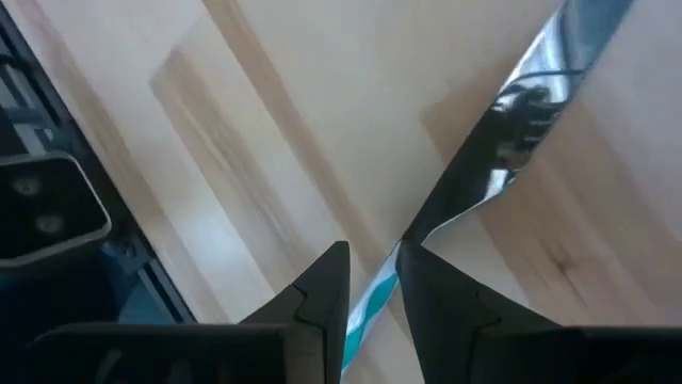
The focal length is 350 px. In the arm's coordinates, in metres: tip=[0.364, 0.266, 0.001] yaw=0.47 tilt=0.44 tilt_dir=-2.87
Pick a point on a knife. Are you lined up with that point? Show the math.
Knife: at (536, 94)
Going straight down, the gripper lands at: (387, 237)
Error right in the picture ≈ 0.040 m
Error up in the picture ≈ 0.048 m
Picture right, in the arm's axes = (cos(yaw), sin(yaw)) = (cos(0.47), sin(0.47)) = (0.892, 0.453)
Picture up, in the arm's axes = (-sin(yaw), cos(yaw)) = (-0.453, 0.892)
Move = error right × picture right + error up × picture up = 0.040 × (0.892, 0.453) + 0.048 × (-0.453, 0.892) = (0.014, 0.061) m
Target = tip + move = (0.364, 0.266) + (0.014, 0.061) = (0.378, 0.327) m
Length of the move = √(0.014² + 0.061²) = 0.063 m
Lined up (within 0.02 m)? 0.063 ≥ 0.02, so no
